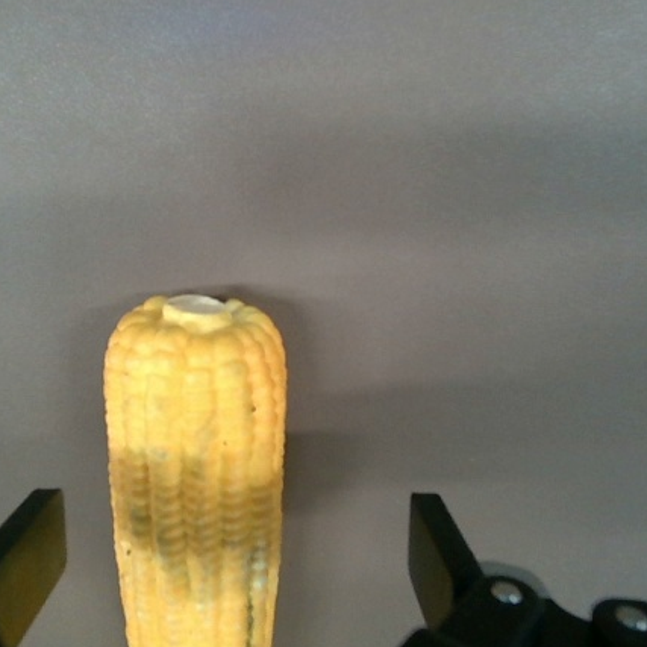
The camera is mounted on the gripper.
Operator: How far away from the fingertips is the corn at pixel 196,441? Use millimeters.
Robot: 34
